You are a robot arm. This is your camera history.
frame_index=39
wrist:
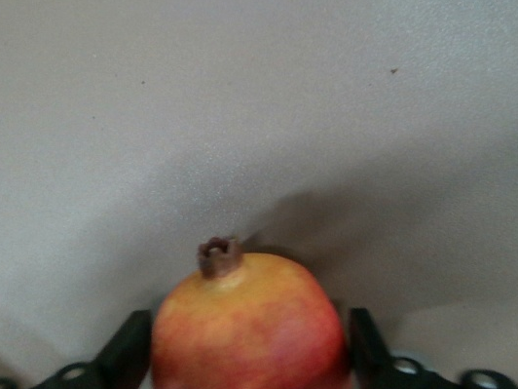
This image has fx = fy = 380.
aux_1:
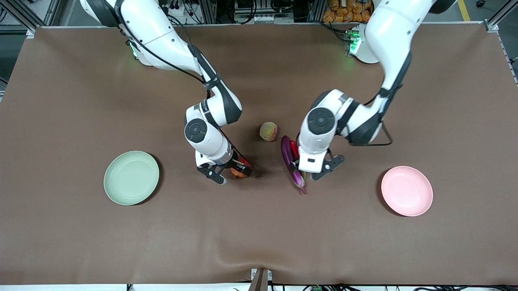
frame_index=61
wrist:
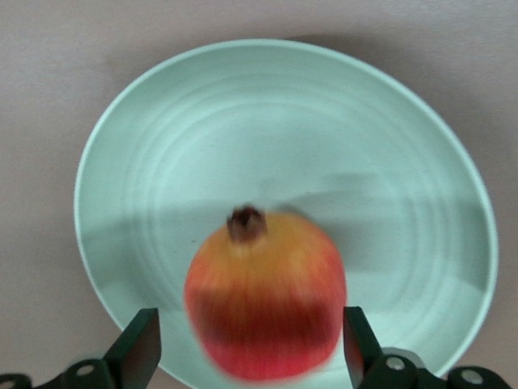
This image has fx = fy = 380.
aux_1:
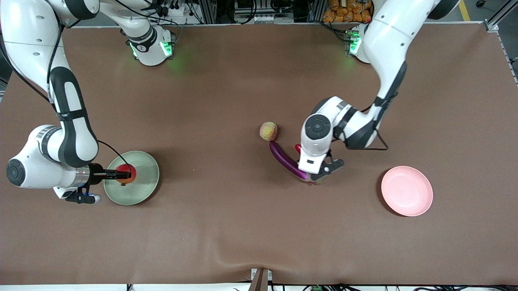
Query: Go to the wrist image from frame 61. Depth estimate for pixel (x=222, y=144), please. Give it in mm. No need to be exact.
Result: 201 mm
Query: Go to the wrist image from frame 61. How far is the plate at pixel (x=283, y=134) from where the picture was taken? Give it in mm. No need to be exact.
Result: 190 mm
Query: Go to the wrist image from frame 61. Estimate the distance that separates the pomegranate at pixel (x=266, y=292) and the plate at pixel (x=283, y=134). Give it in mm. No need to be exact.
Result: 79 mm
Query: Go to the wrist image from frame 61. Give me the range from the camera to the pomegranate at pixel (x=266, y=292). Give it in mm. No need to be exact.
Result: 160 mm
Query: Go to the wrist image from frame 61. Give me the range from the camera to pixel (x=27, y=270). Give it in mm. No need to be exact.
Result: 286 mm
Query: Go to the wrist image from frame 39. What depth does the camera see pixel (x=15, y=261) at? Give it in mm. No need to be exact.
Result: 225 mm
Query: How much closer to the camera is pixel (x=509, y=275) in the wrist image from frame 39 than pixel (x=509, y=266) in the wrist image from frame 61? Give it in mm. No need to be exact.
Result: 47 mm
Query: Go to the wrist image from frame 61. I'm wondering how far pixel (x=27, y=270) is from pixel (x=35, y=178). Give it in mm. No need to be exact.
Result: 79 mm
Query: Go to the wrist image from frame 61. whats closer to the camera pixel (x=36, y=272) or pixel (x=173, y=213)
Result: Pixel (x=173, y=213)
